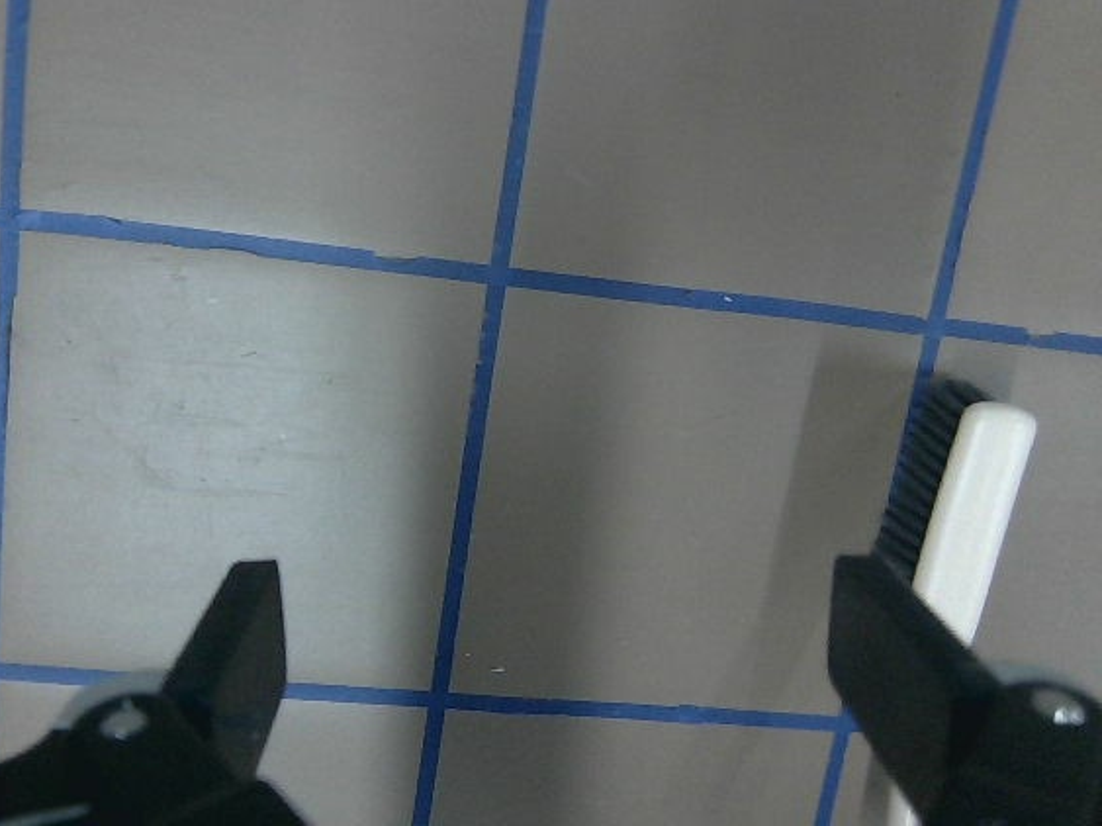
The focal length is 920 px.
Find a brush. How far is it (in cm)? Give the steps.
Location: (969, 443)
Endpoints: (892, 490), (1006, 525)
Size in the image = √((1006 - 892)² + (525 - 490)²) = 119 px
Physical size ≈ 6.2 cm
Distance from the camera = focal length · physical size / size in the image = 920 · 6.2 / 119 = 47.9 cm
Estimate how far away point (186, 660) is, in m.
0.113
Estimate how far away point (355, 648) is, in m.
0.496
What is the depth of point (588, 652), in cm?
51.0
